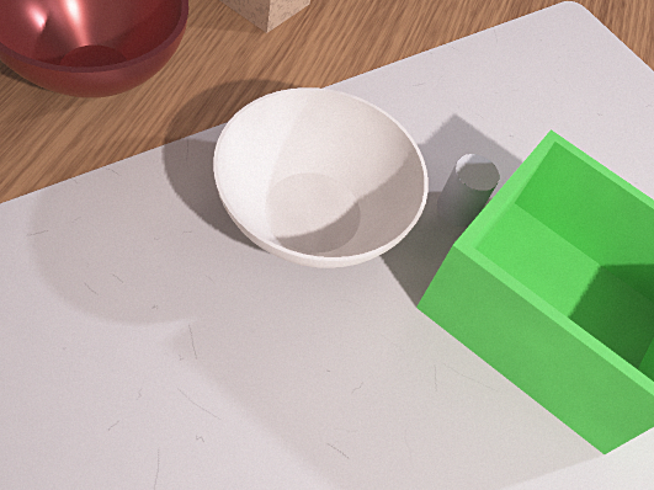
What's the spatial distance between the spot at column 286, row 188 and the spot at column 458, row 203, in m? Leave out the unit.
0.103
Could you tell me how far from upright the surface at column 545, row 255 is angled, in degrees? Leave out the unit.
90
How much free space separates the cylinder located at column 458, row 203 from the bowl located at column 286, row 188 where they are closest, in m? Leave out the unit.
0.022
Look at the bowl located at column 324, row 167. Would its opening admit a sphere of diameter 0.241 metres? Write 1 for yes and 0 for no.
0
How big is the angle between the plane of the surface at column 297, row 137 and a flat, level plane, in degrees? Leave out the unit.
52
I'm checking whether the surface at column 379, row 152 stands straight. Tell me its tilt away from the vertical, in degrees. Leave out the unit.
32
